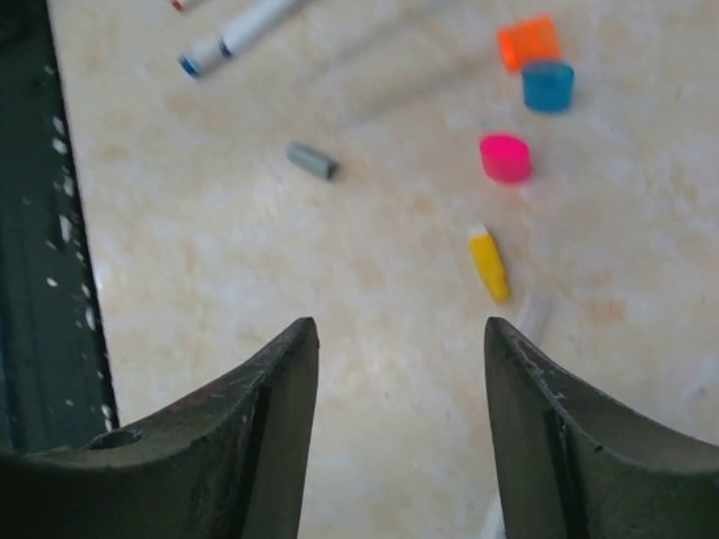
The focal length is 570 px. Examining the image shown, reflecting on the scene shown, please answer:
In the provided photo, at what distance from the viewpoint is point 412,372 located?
300mm

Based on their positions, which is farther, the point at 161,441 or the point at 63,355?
the point at 63,355

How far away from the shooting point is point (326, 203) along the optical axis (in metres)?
0.336

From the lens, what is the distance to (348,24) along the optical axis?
0.358m

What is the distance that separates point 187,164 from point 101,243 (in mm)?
74

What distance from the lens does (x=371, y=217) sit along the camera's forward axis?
32.6 cm

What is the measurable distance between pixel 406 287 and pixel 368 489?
0.349 ft

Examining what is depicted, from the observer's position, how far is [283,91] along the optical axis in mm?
362

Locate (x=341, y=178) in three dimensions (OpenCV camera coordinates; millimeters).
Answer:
(-10, -54, 337)

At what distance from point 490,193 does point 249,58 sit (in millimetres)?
186

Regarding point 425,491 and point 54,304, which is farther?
point 54,304

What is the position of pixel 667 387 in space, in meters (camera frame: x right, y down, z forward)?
(0.148, 0.057, 0.260)

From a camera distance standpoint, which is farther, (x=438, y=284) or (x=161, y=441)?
(x=438, y=284)

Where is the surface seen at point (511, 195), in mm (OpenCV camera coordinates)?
(84, -41, 303)

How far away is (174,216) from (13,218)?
0.119 metres

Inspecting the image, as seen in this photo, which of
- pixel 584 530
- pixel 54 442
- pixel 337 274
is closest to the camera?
pixel 584 530

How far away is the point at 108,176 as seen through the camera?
1.273ft

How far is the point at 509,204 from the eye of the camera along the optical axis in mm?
303

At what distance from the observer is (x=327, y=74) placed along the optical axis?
1.164 ft

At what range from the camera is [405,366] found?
301 millimetres

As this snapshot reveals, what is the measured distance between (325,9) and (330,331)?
0.682 ft

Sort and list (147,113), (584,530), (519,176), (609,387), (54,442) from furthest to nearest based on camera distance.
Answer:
1. (147,113)
2. (54,442)
3. (519,176)
4. (609,387)
5. (584,530)

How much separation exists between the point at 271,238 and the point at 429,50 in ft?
0.483
